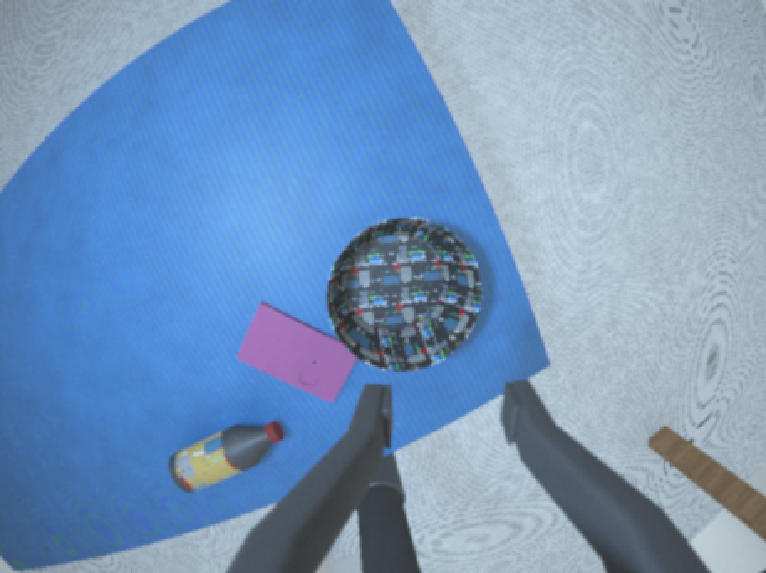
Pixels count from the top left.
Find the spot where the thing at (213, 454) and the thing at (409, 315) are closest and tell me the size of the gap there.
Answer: roughly 17 cm
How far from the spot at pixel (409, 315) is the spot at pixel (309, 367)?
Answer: roughly 15 cm
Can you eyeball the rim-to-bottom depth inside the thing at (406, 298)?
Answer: roughly 9 cm
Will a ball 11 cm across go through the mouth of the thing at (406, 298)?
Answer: yes
